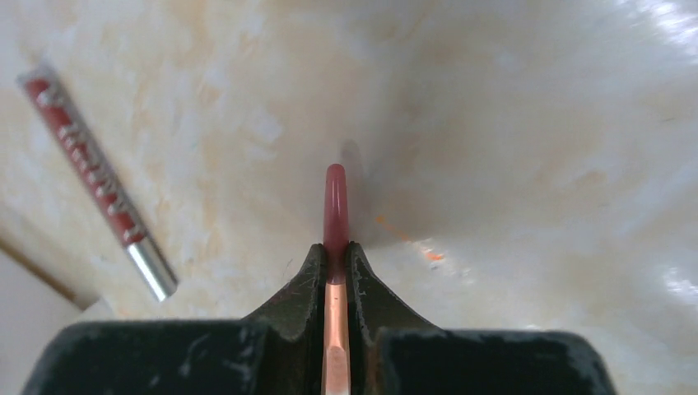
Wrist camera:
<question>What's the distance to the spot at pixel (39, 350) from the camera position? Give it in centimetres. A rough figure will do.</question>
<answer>Somewhere near 24 centimetres.</answer>
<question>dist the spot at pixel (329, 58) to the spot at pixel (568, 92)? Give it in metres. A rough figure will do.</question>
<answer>Roughly 0.07 metres in a straight line.</answer>
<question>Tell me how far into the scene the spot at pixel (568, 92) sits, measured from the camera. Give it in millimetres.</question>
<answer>Around 99 millimetres.</answer>
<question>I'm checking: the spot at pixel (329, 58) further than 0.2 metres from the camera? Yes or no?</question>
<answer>No.</answer>
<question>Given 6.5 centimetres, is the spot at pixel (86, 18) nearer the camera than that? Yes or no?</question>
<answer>No.</answer>
